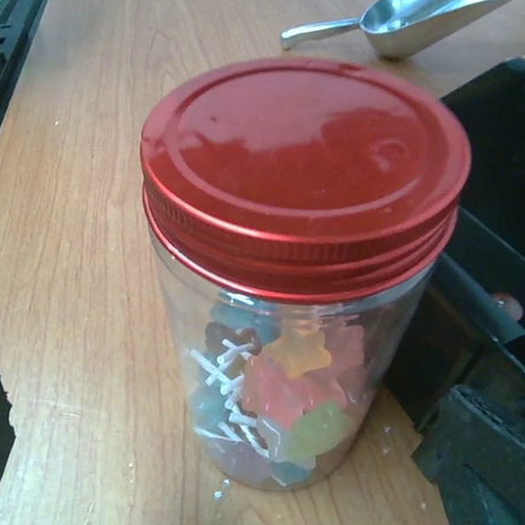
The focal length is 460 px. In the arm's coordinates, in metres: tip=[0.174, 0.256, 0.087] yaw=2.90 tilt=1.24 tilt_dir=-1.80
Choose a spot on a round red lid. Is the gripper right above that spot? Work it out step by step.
Round red lid: at (303, 177)
Spot straight below the gripper: (230, 514)
Gap right in the image ≈ 0.014 m
Gap up in the image ≈ 0.021 m
Image right, in the arm's axes = (cos(yaw), sin(yaw)) = (cos(2.90), sin(2.90)) = (-0.971, 0.239)
Image up, in the arm's axes = (-sin(yaw), cos(yaw)) = (-0.239, -0.971)
Move = gap right · image right + gap up · image up = 0.014 · (-0.971, 0.239) + 0.021 · (-0.239, -0.971) = (-0.019, -0.017) m
New position = tip + move = (0.174, 0.256) + (-0.019, -0.017) = (0.155, 0.239) m
Distance to move = √((-0.019)² + (-0.017)²) = 0.025 m
Lined up (within 0.02 m)? 0.025 ≥ 0.02, so no
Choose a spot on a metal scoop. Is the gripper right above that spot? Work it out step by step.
Metal scoop: at (427, 11)
Spot straight below the gripper: (230, 514)
Gap right in the image ≈ 0.151 m
Gap up in the image ≈ 0.332 m
Image right, in the arm's axes = (cos(yaw), sin(yaw)) = (cos(2.90), sin(2.90)) = (-0.971, 0.239)
Image up, in the arm's axes = (-sin(yaw), cos(yaw)) = (-0.239, -0.971)
Move = gap right · image right + gap up · image up = 0.151 · (-0.971, 0.239) + 0.332 · (-0.239, -0.971) = (-0.226, -0.286) m
New position = tip + move = (0.174, 0.256) + (-0.226, -0.286) = (-0.052, -0.030) m
Distance to move = √((-0.226)² + (-0.286)²) = 0.365 m
Lined up (within 0.02 m)? 0.365 ≥ 0.02, so no
